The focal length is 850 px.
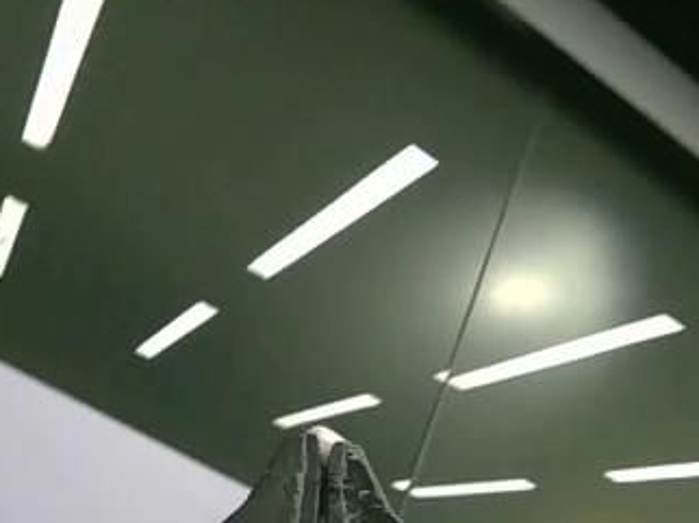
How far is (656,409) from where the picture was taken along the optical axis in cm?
147.2

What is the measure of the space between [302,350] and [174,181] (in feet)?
0.96

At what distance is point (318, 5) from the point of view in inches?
52.89

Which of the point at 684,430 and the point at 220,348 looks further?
the point at 684,430

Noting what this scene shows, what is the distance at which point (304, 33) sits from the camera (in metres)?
1.32

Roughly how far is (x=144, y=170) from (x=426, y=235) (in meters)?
0.44

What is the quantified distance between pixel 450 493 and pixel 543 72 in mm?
758

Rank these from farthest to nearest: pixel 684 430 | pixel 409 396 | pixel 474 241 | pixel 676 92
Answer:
pixel 676 92 → pixel 684 430 → pixel 474 241 → pixel 409 396

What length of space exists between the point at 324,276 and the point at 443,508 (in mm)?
391

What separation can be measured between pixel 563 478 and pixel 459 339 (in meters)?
0.29

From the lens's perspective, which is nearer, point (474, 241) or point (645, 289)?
point (474, 241)

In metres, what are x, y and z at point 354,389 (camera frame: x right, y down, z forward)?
(0.008, 0.187, 1.218)

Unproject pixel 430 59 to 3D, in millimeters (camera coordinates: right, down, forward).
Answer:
(132, -324, 1422)

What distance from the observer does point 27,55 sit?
3.649 ft

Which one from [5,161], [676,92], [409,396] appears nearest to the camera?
[5,161]

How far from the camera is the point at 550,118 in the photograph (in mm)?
1514

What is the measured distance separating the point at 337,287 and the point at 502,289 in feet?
0.98

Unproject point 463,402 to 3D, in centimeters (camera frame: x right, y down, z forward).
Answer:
(17.6, 21.9, 129.5)

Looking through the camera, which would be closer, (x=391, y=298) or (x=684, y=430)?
(x=391, y=298)

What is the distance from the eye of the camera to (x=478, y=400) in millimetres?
1307

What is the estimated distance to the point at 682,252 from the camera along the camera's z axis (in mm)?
1589

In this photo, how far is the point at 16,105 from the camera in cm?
109.2

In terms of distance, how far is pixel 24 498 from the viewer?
894 mm
